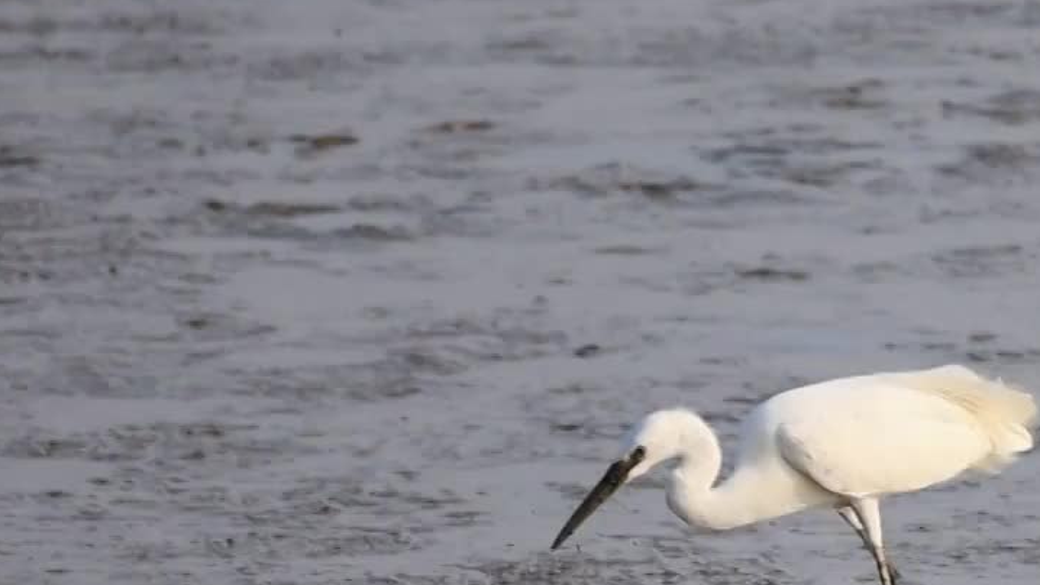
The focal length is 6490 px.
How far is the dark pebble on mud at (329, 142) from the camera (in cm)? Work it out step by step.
Edges: (292, 142), (358, 137)
True span ~ 31.3 cm
Span in pixels = sqrt((358 - 292)**2 + (142 - 137)**2) = 66 px
Depth = focal length * true span / span in pixels = 6490 * 31.3 / 66 = 3077.8 cm
